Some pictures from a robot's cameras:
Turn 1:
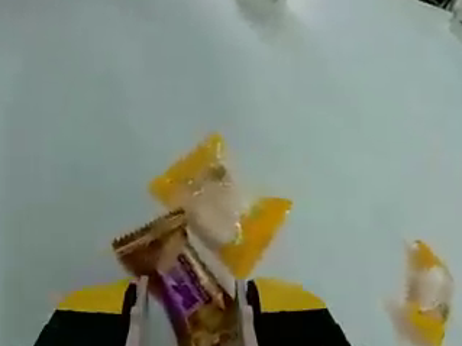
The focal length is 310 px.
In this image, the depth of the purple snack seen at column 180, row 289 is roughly 14 cm.
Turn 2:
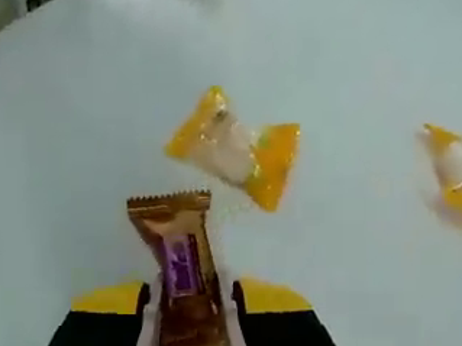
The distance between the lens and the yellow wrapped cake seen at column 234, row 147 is 17 cm.
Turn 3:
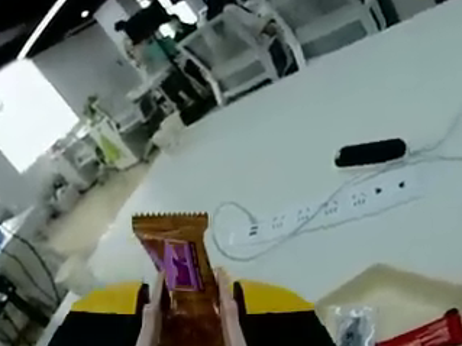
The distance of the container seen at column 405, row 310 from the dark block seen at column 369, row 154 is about 25 cm.
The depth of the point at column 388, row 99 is 52 cm.
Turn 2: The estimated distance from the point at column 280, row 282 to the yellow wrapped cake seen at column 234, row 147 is 8 cm.
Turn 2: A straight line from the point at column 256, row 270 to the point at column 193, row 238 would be 4 cm long.
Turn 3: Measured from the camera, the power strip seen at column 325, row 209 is 43 cm away.
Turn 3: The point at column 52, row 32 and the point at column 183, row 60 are 303 cm apart.
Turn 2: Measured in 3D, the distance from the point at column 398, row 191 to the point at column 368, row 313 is 8 cm.
